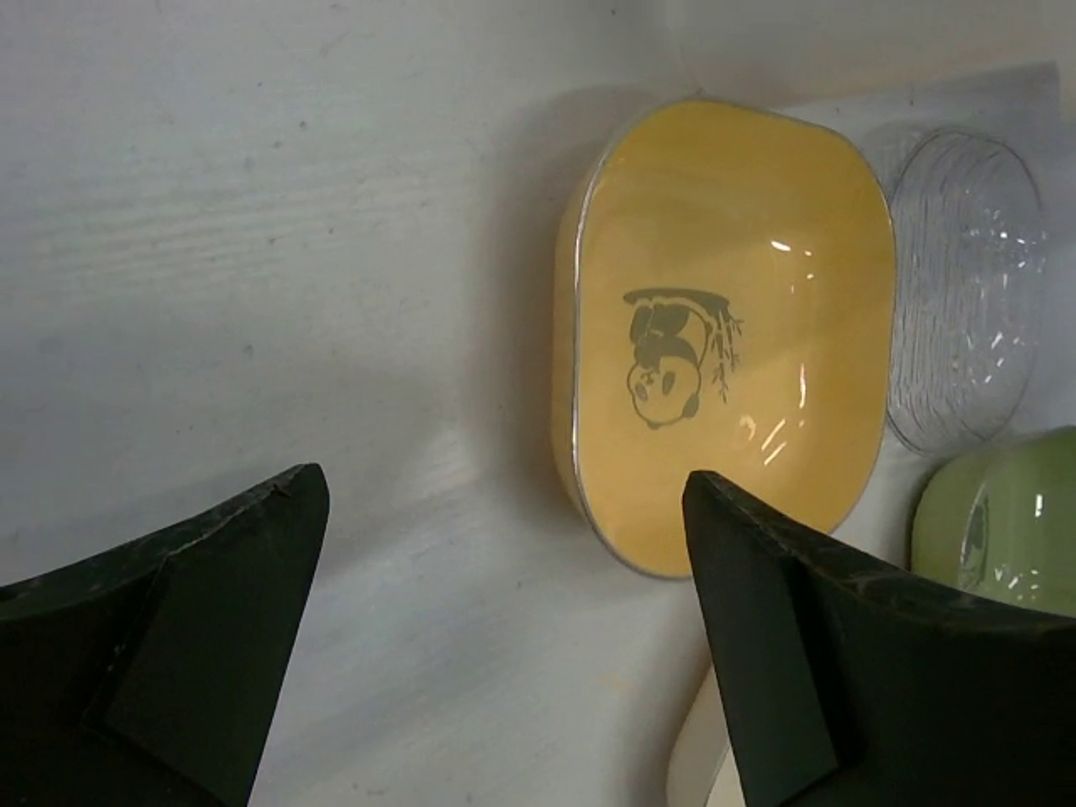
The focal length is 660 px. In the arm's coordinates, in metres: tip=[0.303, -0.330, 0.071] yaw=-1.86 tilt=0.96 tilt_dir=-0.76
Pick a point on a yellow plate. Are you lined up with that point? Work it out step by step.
Yellow plate: pixel (727, 261)
Going straight down, the gripper lands at: (415, 458)
Gap right in the image ~ 0.117 m
Gap up in the image ~ 0.065 m
Image right, in the arm's axes = (cos(yaw), sin(yaw)) = (cos(-1.86), sin(-1.86)) = (-0.285, -0.958)
Image up, in the arm's axes = (-sin(yaw), cos(yaw)) = (0.958, -0.285)
Move = gap right * image right + gap up * image up = 0.117 * (-0.285, -0.958) + 0.065 * (0.958, -0.285) = (0.029, -0.131) m
Goal = tip + move = (0.303, -0.330) + (0.029, -0.131) = (0.332, -0.461) m
Distance to move = sqrt(0.029**2 + (-0.131)**2) = 0.134 m
Lined up (within 0.02 m)? 0.134 >= 0.02, so no
